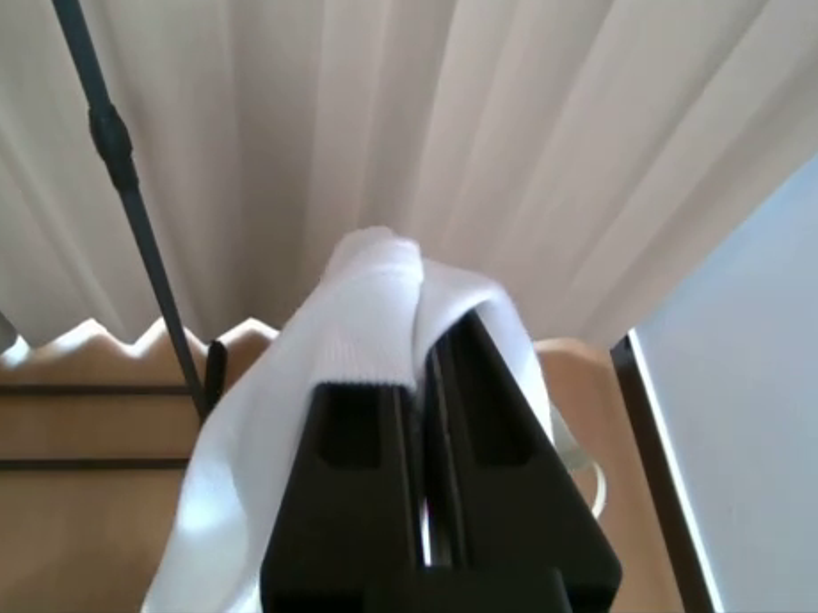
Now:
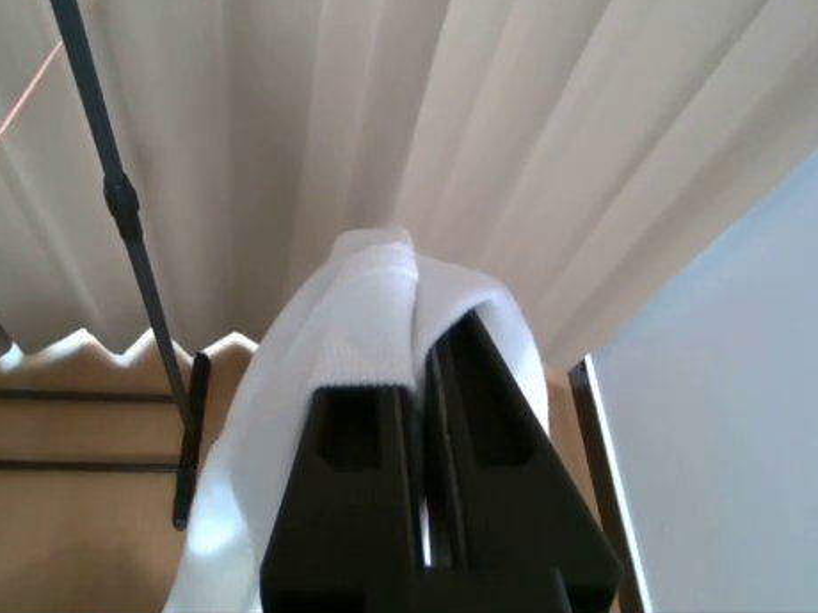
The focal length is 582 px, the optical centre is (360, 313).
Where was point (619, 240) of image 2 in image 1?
[668, 194]
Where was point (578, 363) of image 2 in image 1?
[621, 340]
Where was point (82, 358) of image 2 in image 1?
[92, 349]
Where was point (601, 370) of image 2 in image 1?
[646, 346]
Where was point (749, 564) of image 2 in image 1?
out of view
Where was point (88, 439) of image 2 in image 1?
[99, 435]
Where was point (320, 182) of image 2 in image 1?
[337, 136]
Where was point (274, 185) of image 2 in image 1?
[287, 142]
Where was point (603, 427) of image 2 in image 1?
[652, 407]
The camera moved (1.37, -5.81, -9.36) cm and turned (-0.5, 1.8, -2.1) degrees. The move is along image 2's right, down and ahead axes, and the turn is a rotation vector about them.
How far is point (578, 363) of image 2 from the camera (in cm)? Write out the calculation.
Match in image 1: (621, 340)
Lens distortion: small
Corrected for the turn = (621, 340) rotated by (0.5, -1.8, 2.1) degrees = (598, 344)
Disparity in x = 598 − 578 = 20 px
Pixels from centre = 598 − 360 = 238 px
Depth = (focal length × move right − pixels from centre × move ahead) / disparity = (582 × 1.37 − 238 × (-9.36)) / 20 = (797.34 − (-2227.68)) / 20 = 3025.02 / 20 = 151.3 cm
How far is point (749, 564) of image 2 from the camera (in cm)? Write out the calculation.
Match in image 1: out of view, so can't triangulate
Depth by eye ≈ 97.6 cm
